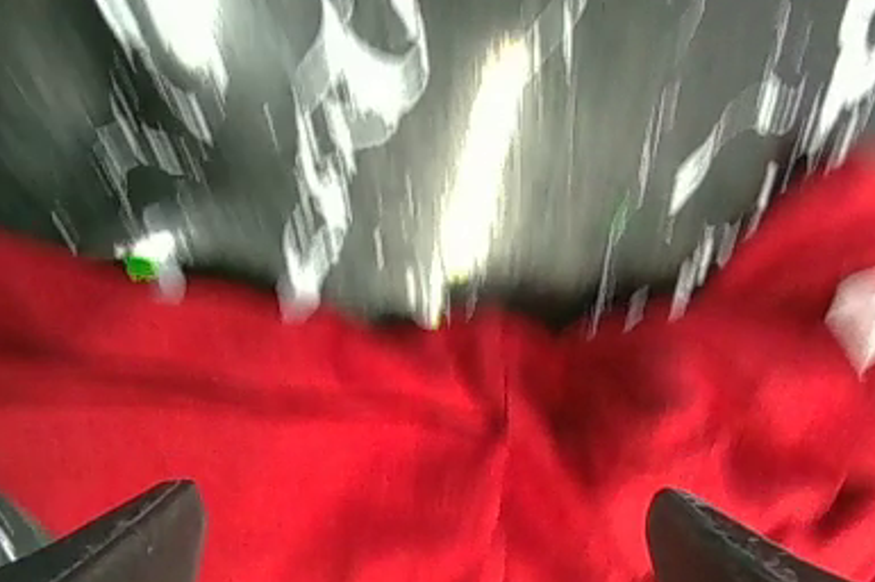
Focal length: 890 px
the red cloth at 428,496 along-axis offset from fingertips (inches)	2.1
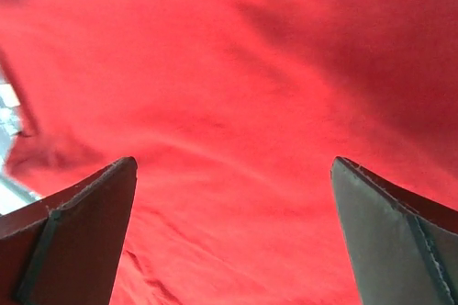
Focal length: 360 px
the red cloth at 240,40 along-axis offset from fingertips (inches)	2.5
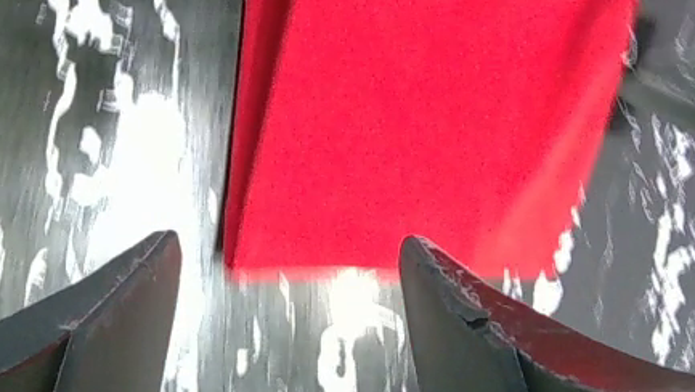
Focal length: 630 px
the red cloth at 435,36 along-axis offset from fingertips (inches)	7.0
